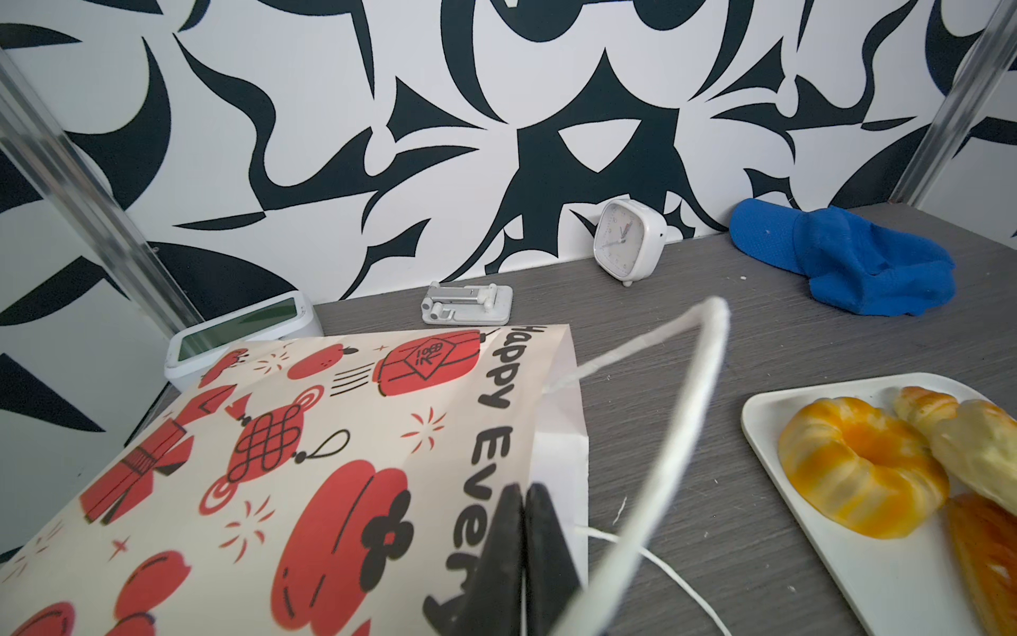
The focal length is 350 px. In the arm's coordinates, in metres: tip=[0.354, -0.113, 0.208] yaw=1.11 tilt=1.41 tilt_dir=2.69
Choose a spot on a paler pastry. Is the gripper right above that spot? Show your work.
Paler pastry: at (859, 465)
Spot straight below the gripper: below the image
Gap right in the image ≈ 0.225 m
Gap up in the image ≈ 0.086 m
Image right, in the arm's axes = (cos(yaw), sin(yaw)) = (cos(1.11), sin(1.11)) = (0.445, 0.896)
Image up, in the arm's axes = (-sin(yaw), cos(yaw)) = (-0.896, 0.445)
Move = gap right × image right + gap up × image up = 0.225 × (0.445, 0.896) + 0.086 × (-0.896, 0.445) = (0.023, 0.240) m
Target = tip + move = (0.354, -0.113) + (0.023, 0.240) = (0.377, 0.127) m
Distance to move = √(0.023² + 0.240²) = 0.241 m
Lined up (within 0.02 m)? 0.241 ≥ 0.02, so no
